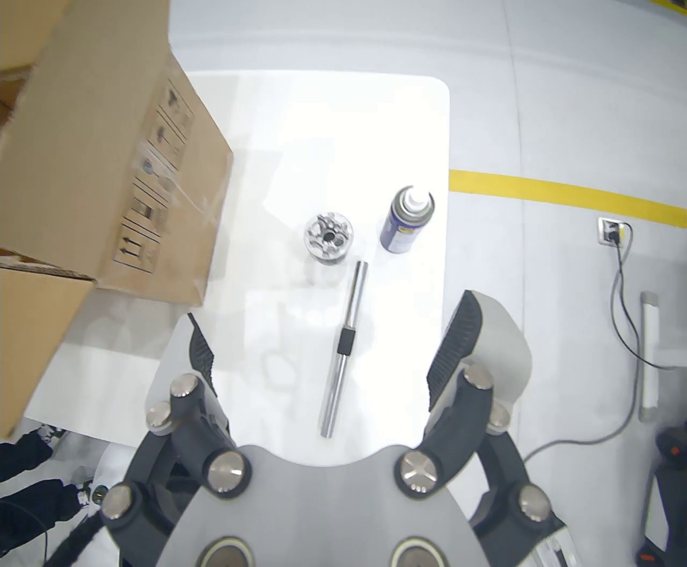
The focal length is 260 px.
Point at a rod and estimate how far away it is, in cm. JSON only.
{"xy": [354, 303], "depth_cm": 34.7}
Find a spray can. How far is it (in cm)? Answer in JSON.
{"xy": [402, 231], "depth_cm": 28.5}
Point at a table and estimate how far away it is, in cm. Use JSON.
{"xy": [333, 134], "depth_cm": 38.9}
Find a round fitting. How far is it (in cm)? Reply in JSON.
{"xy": [327, 237], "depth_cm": 31.0}
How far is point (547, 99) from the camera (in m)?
1.080
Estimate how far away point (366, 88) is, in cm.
39.9
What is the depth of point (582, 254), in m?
0.947
